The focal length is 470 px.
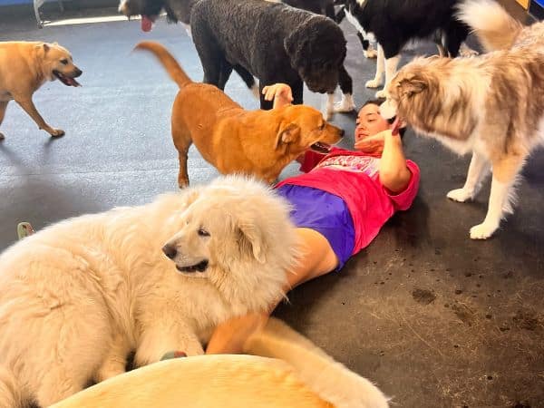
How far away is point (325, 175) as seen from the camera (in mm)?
2180

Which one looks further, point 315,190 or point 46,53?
point 46,53

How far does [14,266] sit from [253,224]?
30.1 inches

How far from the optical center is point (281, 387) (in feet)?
2.42

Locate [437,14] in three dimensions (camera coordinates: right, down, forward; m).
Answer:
(1.11, -1.28, 3.13)

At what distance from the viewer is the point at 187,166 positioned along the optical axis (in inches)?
112

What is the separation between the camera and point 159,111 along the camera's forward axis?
12.1 ft

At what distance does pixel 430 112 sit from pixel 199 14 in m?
1.73

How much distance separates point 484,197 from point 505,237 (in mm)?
324

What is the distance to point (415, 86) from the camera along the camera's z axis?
1.90 meters

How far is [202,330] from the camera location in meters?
1.60

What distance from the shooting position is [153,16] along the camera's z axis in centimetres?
399

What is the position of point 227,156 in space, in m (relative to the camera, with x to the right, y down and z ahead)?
(-0.21, -0.22, 2.16)

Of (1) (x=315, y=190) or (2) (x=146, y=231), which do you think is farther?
(1) (x=315, y=190)

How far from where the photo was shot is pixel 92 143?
334 cm

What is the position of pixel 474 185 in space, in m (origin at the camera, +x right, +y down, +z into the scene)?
(1.00, -0.09, 2.29)

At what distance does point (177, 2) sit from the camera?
3629mm

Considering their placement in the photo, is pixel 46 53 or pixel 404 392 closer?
pixel 404 392

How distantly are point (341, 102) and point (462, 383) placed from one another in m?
2.28

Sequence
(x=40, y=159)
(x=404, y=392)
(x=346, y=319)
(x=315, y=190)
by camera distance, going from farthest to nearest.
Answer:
1. (x=40, y=159)
2. (x=315, y=190)
3. (x=346, y=319)
4. (x=404, y=392)

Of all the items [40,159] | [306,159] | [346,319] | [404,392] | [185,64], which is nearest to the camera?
[404,392]

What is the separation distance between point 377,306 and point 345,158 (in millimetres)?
833

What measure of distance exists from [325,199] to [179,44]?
3675 mm
